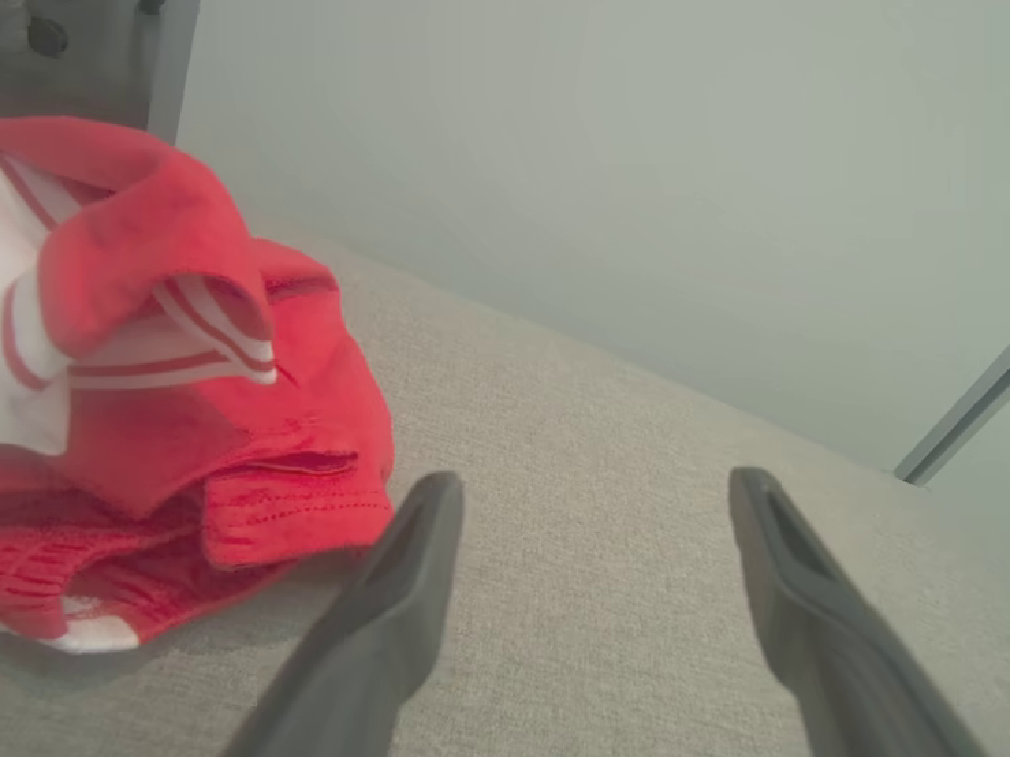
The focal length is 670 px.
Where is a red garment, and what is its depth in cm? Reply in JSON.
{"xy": [215, 477], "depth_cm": 17.3}
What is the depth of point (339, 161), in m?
0.677
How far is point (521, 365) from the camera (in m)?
0.406
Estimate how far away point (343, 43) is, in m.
0.617
